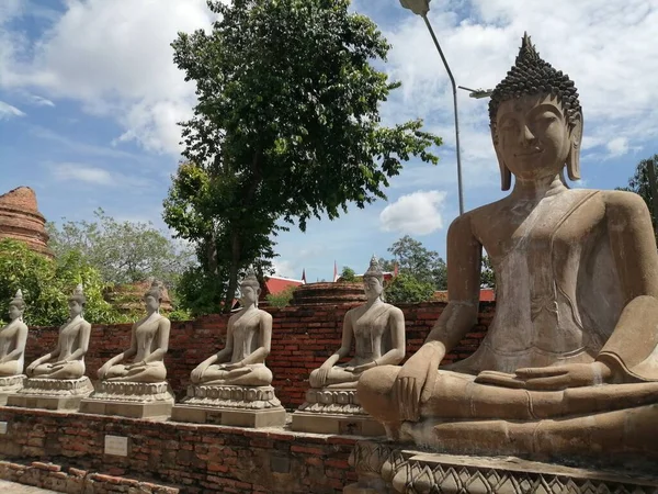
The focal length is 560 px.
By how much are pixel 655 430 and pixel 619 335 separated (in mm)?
707

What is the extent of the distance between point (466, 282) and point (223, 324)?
208 inches

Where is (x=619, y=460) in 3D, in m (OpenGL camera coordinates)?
(1.45, -1.07, -2.81)

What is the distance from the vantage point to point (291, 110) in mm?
13938

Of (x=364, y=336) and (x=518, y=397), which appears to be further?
(x=364, y=336)

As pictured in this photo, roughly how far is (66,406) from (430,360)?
21.2ft

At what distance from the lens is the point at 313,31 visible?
13.7m

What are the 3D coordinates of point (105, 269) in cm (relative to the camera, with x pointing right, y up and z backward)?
(-1266, -127, -3180)

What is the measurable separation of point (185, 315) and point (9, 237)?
687 centimetres

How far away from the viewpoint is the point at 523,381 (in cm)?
326

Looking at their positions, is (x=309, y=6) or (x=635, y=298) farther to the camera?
(x=309, y=6)

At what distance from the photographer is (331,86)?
13969 mm

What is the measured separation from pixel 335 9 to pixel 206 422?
1142 cm

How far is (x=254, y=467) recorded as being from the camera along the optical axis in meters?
5.78

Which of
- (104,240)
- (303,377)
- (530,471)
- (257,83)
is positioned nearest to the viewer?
(530,471)

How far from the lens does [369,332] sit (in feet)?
19.7

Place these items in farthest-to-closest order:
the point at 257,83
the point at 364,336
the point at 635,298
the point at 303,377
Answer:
the point at 257,83 > the point at 303,377 > the point at 364,336 > the point at 635,298

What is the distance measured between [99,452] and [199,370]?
1778 millimetres

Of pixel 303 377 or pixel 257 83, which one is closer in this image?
pixel 303 377

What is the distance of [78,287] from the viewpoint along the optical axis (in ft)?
31.1

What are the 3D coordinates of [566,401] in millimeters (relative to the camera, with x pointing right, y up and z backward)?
(1269, -823, -2996)

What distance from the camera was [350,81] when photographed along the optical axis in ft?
45.5

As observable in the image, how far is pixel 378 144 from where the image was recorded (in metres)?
14.5
